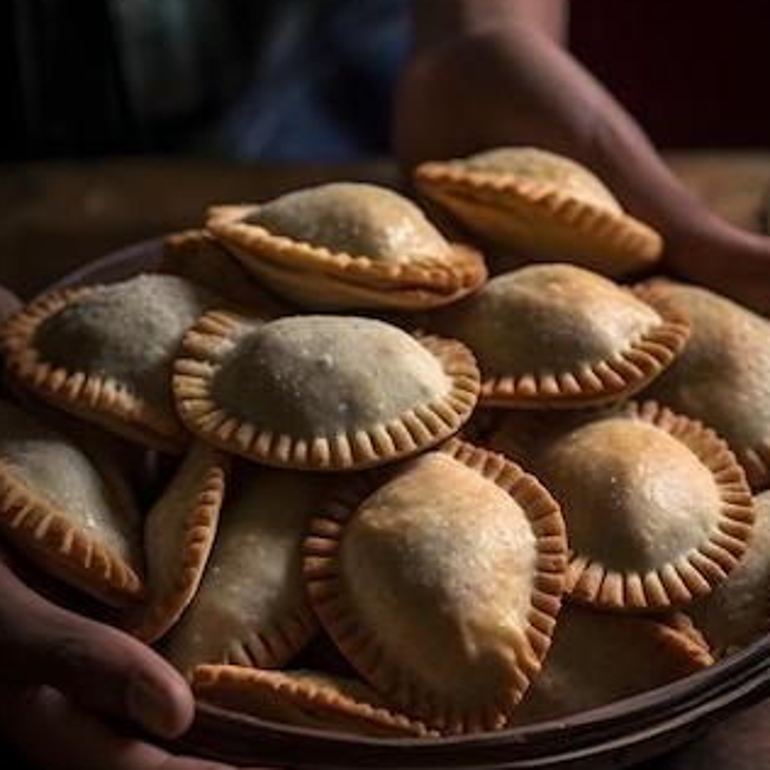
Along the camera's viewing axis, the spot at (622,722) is 68.1 centimetres out.
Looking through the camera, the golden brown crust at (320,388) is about 73.4 centimetres away.
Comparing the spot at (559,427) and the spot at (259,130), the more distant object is the spot at (259,130).
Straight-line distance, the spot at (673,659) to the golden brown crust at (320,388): 14.5 centimetres.
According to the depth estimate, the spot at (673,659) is 70.8 centimetres from the camera.
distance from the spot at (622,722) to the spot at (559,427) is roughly 12.2 centimetres
